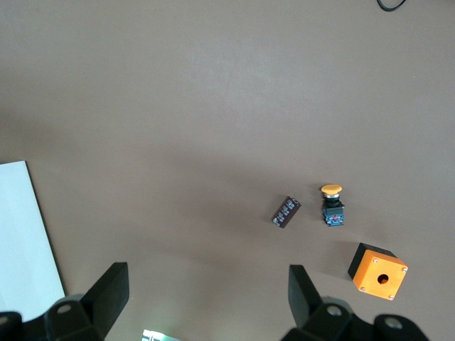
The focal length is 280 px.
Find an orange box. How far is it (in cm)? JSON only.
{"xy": [377, 271], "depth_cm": 52.9}
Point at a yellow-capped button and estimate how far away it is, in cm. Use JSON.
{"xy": [330, 190], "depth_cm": 53.8}
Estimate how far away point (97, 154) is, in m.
0.581
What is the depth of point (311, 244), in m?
0.591
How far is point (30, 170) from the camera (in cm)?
59.8
